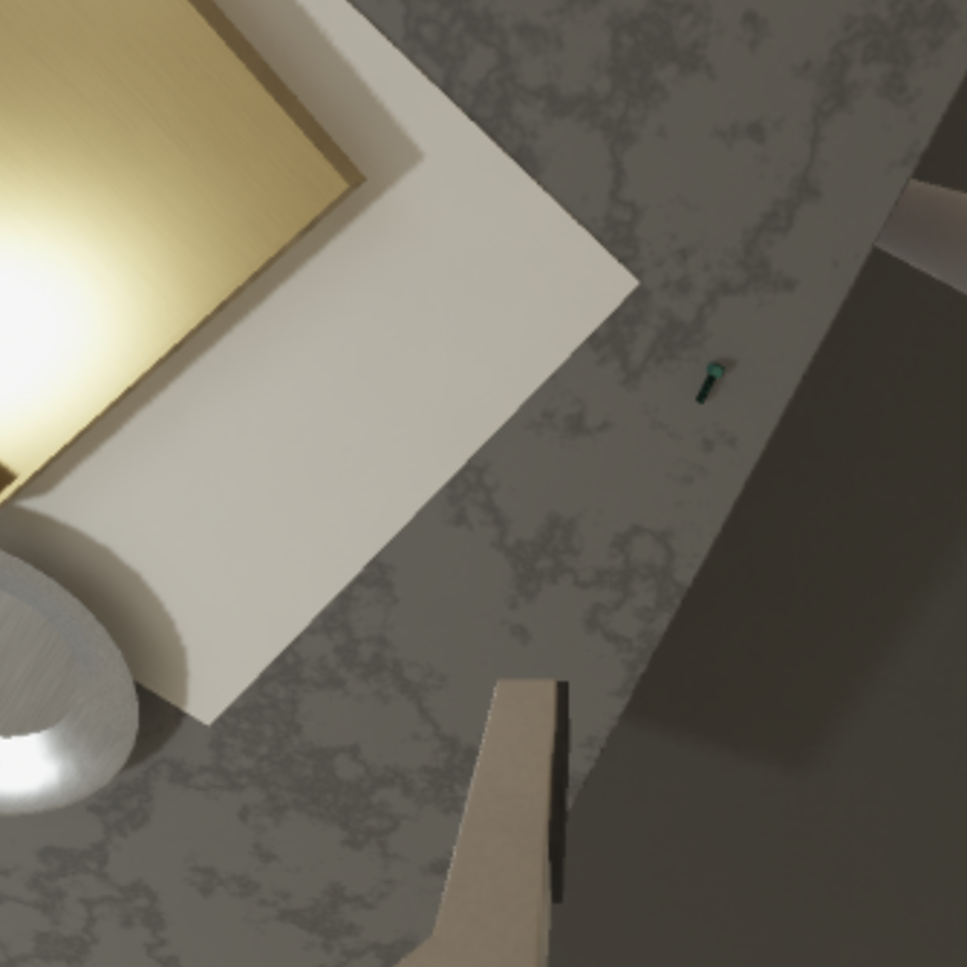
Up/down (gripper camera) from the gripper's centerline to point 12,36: Up.
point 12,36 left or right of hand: Left.
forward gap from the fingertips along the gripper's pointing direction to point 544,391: 0.29 m.
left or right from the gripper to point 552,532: Left.
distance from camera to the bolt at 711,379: 0.38 m.
